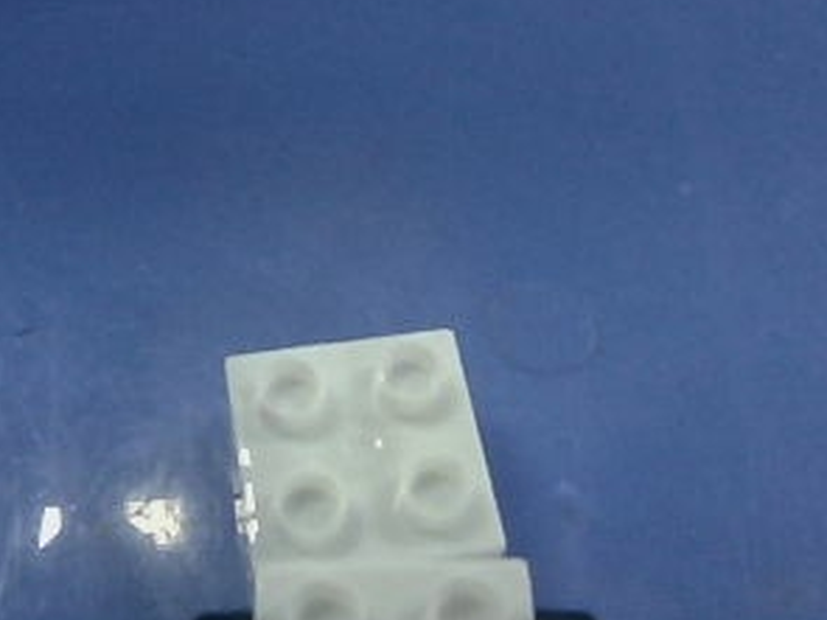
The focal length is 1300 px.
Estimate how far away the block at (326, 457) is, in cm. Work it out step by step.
Actual size ≈ 3.1 cm
Endpoints: (242, 466), (479, 441)
Size in the image = √((479 - 242)² + (466 - 441)²) = 238 px
Depth = focal length · actual size / size in the image = 1300 · 3.1 / 238 = 16.9 cm
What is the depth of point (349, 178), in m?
0.220
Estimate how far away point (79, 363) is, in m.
0.199
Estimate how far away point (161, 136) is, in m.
0.224
